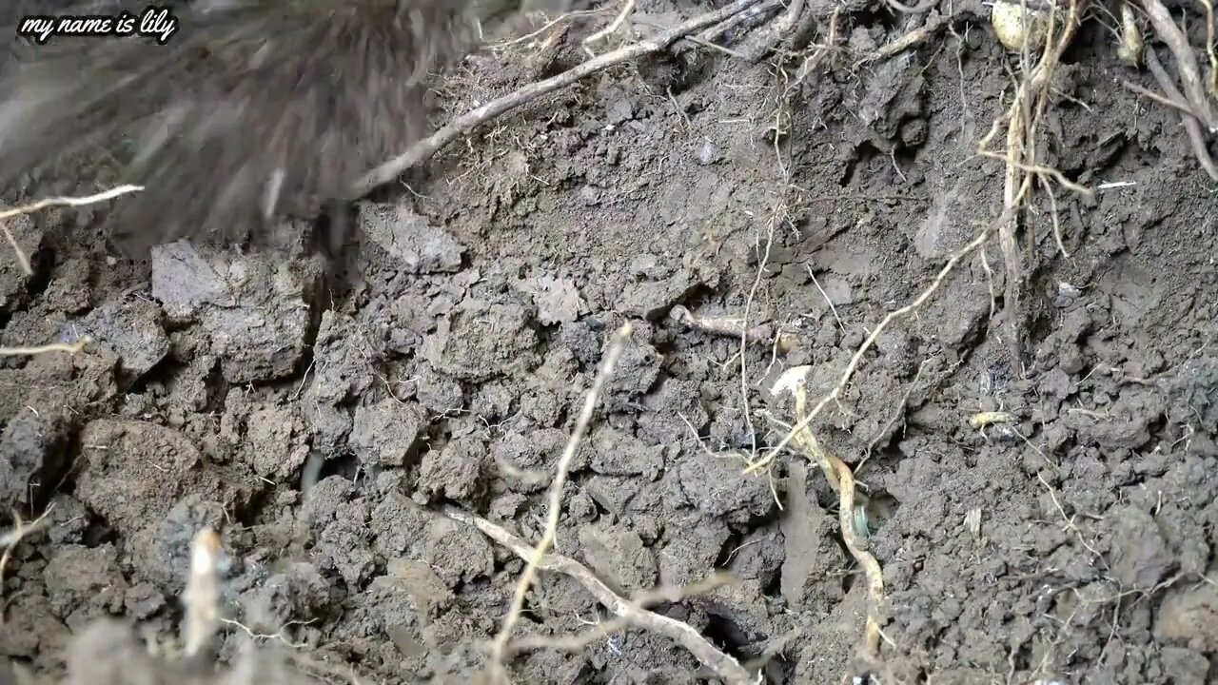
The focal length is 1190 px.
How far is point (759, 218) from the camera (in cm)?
51.0
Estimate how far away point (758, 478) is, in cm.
47.3
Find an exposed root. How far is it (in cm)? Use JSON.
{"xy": [556, 502], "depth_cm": 37.4}
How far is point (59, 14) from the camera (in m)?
0.490
